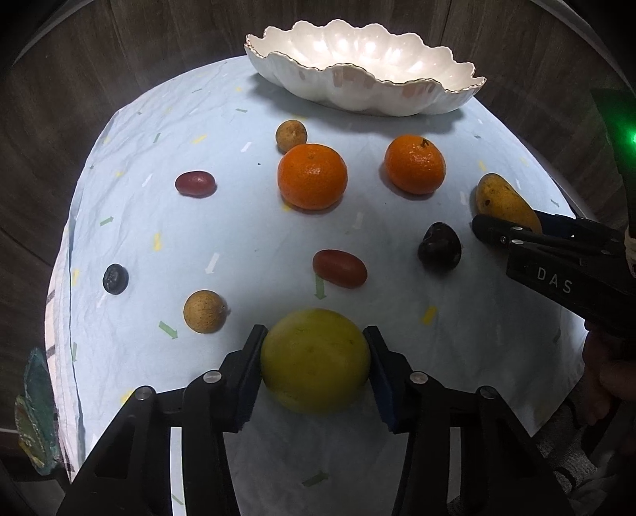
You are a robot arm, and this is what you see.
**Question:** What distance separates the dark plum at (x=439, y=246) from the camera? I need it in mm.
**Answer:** 126

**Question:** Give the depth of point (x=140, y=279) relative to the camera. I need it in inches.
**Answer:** 5.3

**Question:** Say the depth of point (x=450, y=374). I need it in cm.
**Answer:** 11.4

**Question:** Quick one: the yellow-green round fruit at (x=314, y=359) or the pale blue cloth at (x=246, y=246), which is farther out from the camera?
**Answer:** pale blue cloth

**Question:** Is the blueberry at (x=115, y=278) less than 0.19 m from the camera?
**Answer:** yep

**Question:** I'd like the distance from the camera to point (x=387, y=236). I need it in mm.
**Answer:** 150

